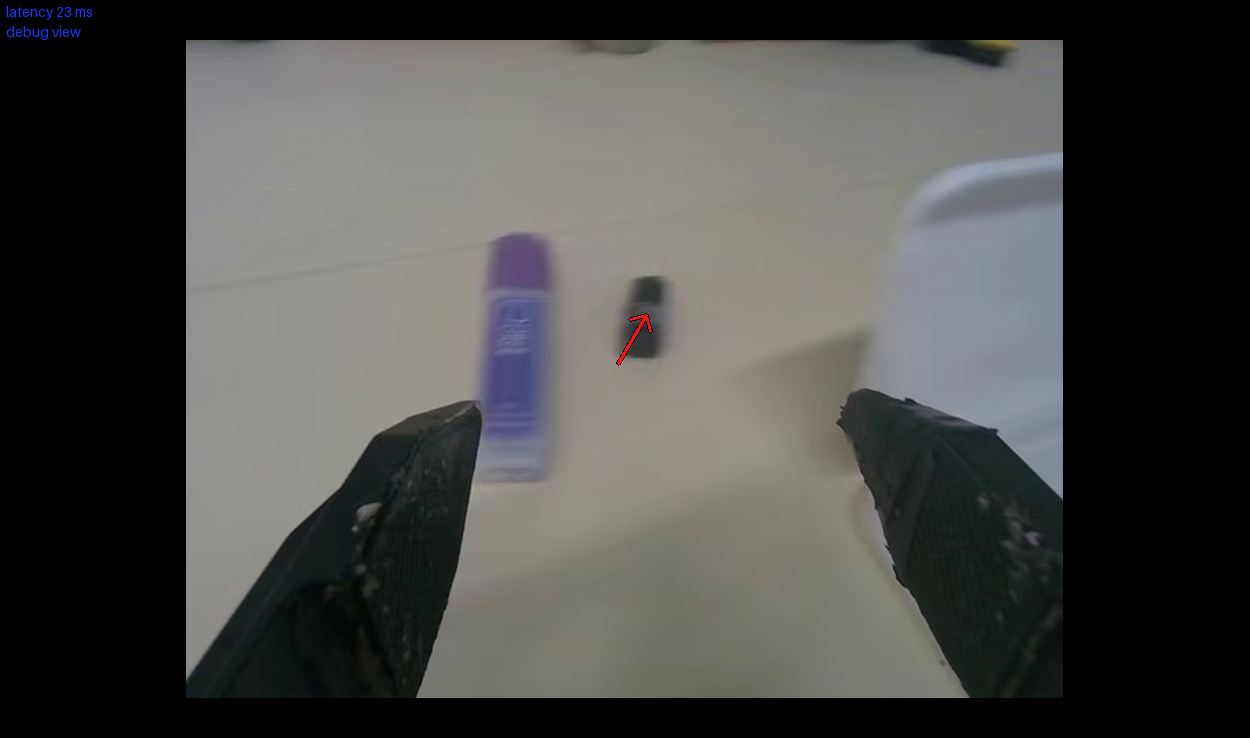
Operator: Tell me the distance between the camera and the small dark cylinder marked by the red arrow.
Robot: 8.5 inches, roughly.
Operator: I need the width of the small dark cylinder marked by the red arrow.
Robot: 0.7 inches or so.
